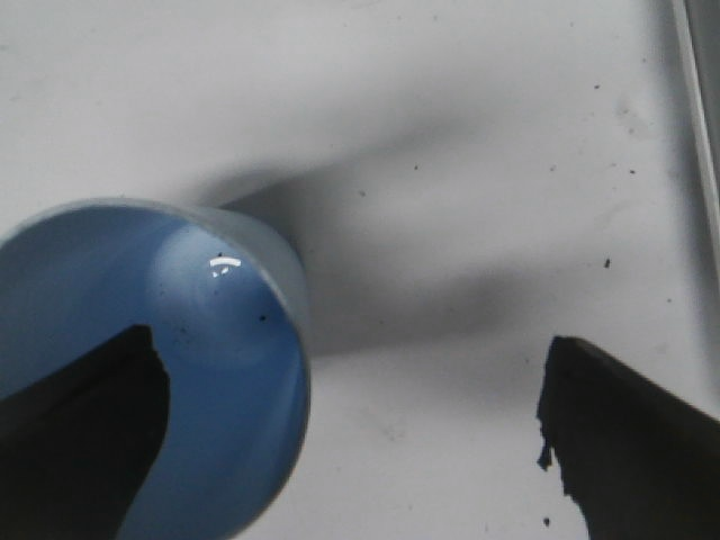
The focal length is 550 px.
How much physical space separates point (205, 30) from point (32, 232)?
96mm

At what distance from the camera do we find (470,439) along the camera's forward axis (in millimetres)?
196

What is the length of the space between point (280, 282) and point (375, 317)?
2.51 inches

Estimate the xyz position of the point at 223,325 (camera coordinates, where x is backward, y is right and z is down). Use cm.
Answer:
(-19.0, -4.7, 2.8)

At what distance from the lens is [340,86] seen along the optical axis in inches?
7.10

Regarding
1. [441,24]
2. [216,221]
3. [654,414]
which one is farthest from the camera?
[441,24]

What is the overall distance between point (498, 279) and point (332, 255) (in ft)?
0.188

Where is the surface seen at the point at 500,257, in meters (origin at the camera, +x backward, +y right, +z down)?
(-0.187, 0.047, 0.004)

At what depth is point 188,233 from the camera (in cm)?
18.5

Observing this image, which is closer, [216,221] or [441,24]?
[216,221]

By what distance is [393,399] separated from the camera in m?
0.195

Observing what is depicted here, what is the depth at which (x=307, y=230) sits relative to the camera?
18.7 centimetres

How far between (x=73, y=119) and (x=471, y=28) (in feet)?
0.435

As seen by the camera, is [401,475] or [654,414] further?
[401,475]

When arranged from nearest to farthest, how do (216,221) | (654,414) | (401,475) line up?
(654,414) < (216,221) < (401,475)

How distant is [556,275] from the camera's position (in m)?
0.188

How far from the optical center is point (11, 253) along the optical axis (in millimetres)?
110

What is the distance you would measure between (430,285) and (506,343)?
0.111ft

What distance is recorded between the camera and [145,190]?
18.5 centimetres

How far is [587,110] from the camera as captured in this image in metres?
0.181

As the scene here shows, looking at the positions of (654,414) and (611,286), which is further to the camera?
(611,286)

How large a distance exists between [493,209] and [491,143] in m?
0.022

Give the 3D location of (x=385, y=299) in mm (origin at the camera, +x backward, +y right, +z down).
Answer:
(-190, 8, 19)
